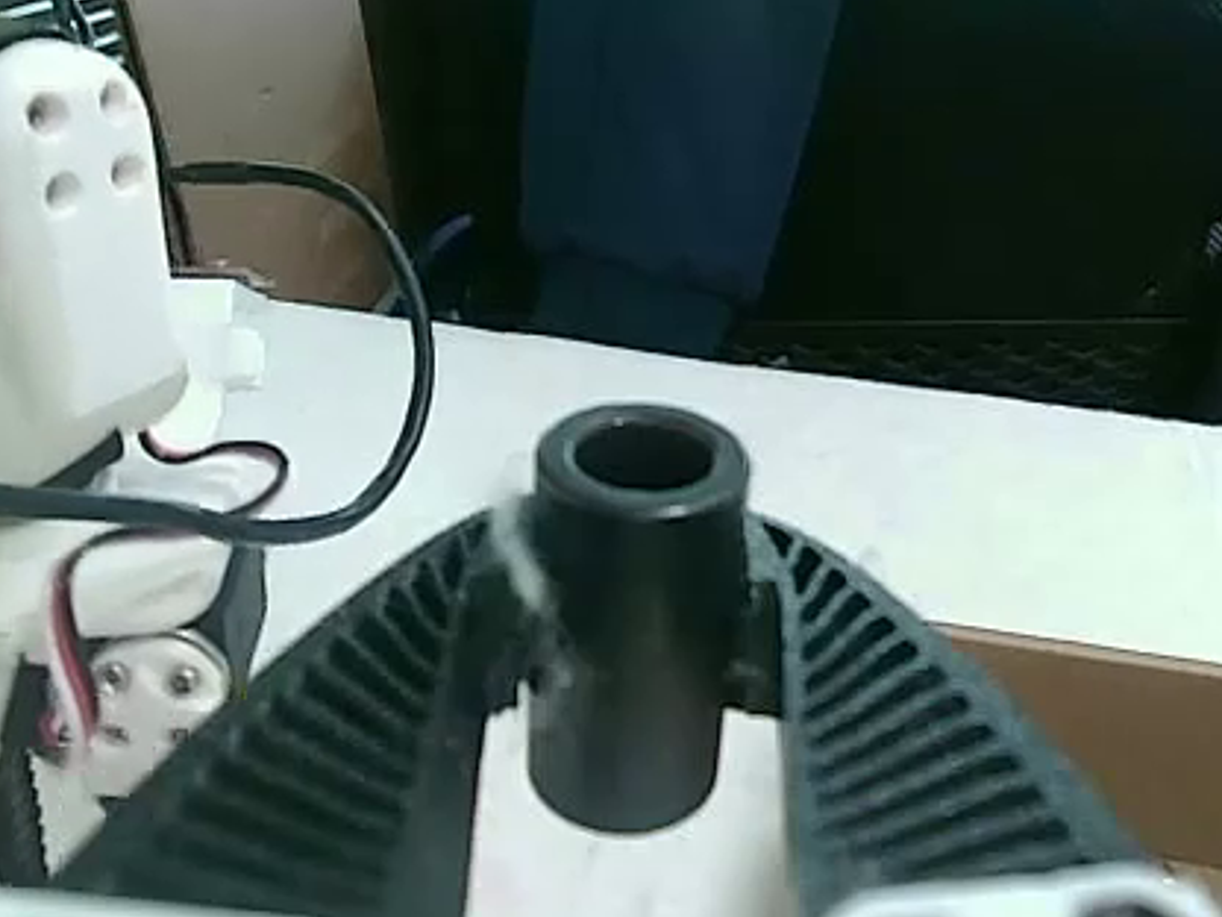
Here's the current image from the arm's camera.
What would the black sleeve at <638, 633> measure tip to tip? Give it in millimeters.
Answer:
41 mm.
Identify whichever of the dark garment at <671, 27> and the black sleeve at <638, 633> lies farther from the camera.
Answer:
The dark garment.
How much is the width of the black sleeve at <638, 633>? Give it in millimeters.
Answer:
20 mm.
